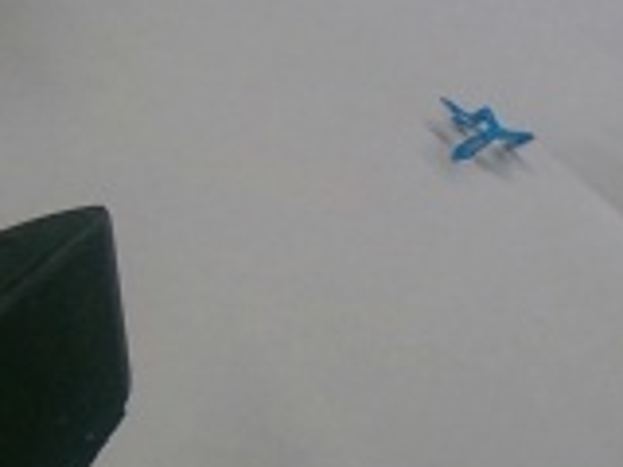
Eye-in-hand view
The depth of point (251, 134) is 0.265 m.
By my estimate, point (484, 375) is 0.197 m from the camera.
The distance from the camera to point (566, 29) is 0.297 m.
The estimated distance from point (208, 149) to point (274, 398) is 0.092 m.
